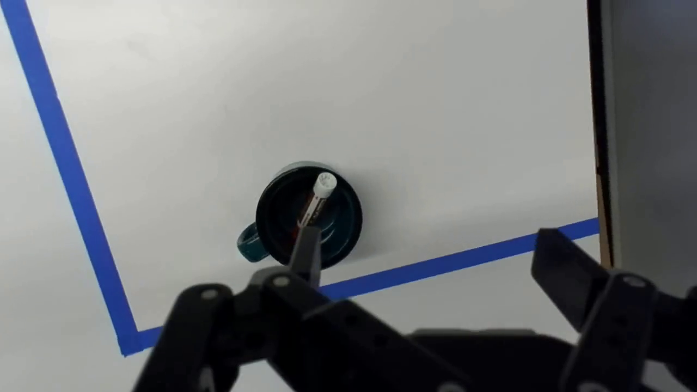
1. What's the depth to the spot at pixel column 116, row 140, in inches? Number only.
16.9
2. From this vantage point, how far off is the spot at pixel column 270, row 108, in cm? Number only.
44.6
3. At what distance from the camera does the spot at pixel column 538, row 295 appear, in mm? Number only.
553
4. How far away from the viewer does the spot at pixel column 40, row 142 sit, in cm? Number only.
42.0
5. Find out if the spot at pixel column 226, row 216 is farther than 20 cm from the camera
yep
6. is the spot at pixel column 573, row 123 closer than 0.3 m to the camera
nope
